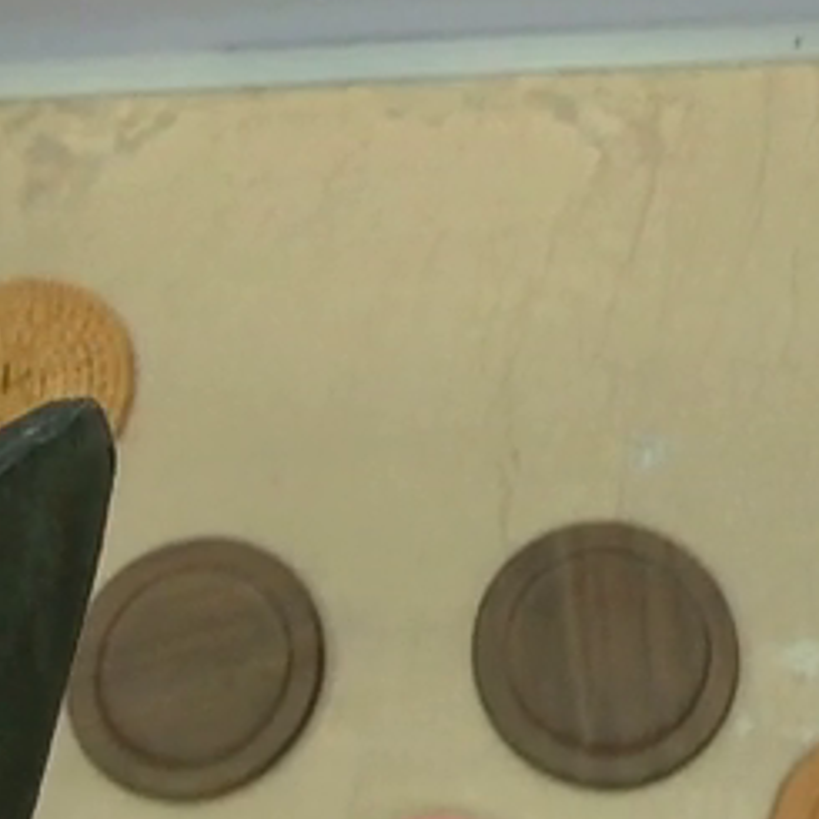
Operator: In this photo, would you say the dark brown coaster at 606,633 is down or up from the orange-tan coaster at 28,345?
Robot: down
Operator: With an aperture of 6 cm, is the gripper too narrow for the dark brown coaster at 606,633? (yes/no)
Robot: yes
Operator: In terms of the image's left and right, which way does the dark brown coaster at 606,633 go to reach the orange-tan coaster at 28,345?
Robot: left
